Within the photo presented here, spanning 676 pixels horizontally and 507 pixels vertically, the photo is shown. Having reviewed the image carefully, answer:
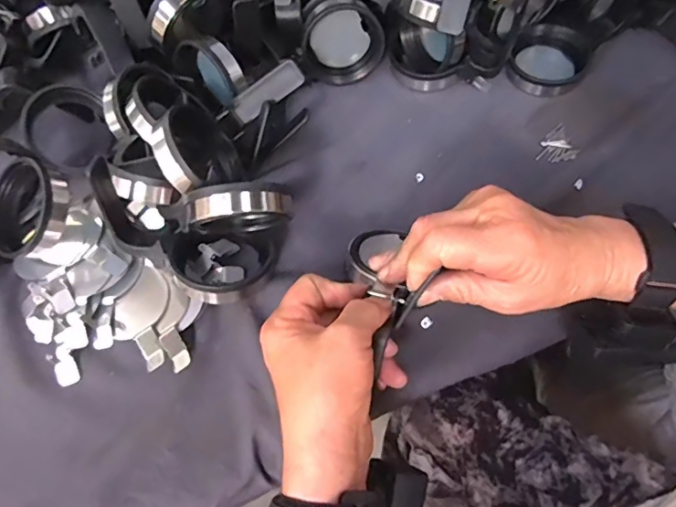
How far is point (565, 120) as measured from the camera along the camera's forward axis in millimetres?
446

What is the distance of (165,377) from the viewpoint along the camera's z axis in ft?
1.116

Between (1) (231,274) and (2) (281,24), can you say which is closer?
(1) (231,274)

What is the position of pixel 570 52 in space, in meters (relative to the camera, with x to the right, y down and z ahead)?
(0.213, -0.184, 0.470)

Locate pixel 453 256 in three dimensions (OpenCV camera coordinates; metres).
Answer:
(0.061, 0.001, 0.268)

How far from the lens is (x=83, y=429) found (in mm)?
325

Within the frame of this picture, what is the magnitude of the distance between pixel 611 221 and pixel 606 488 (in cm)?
21.1

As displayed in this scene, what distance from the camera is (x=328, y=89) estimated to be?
464 mm

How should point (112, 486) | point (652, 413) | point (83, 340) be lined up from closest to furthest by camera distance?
point (112, 486) → point (83, 340) → point (652, 413)

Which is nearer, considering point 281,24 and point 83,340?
point 83,340

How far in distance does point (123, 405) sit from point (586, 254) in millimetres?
302

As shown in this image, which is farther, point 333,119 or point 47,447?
point 333,119

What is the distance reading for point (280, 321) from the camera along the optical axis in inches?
11.60

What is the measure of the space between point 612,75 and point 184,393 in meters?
0.449

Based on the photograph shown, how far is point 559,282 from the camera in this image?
28.1 centimetres

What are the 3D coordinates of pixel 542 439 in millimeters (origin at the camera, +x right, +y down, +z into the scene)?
(159, 145, 393)

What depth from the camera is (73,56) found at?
0.483 metres

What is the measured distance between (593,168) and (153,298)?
1.208 feet

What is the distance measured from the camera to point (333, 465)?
0.802 ft

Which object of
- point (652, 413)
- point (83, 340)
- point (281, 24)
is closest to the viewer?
point (83, 340)

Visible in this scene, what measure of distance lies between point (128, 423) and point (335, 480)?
0.159m

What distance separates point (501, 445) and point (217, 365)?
223 millimetres

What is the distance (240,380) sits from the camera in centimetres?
33.6
